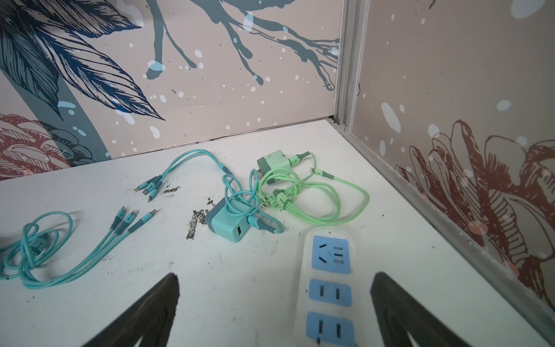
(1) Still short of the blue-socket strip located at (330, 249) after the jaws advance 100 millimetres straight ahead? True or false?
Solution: False.
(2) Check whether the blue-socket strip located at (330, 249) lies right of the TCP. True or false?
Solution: True.
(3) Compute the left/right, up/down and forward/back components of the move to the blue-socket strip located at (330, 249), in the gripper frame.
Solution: Right by 55 millimetres, down by 64 millimetres, forward by 76 millimetres.
